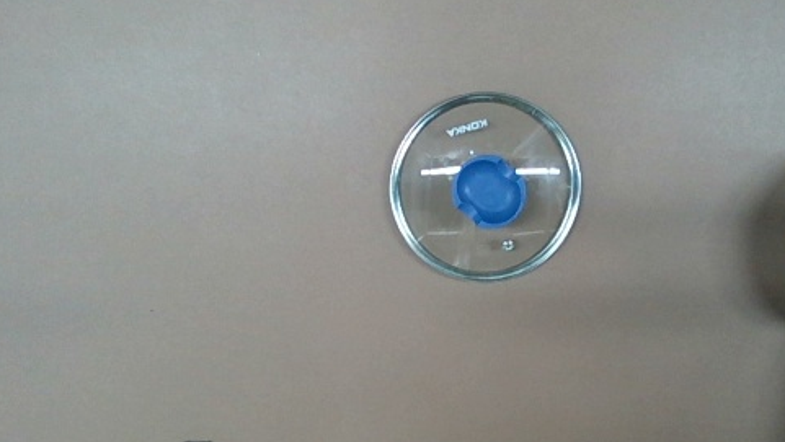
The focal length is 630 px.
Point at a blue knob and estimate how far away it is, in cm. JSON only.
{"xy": [490, 193], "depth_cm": 52.0}
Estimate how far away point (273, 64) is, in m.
0.561
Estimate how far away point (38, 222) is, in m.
0.580
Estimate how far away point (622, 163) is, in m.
0.581
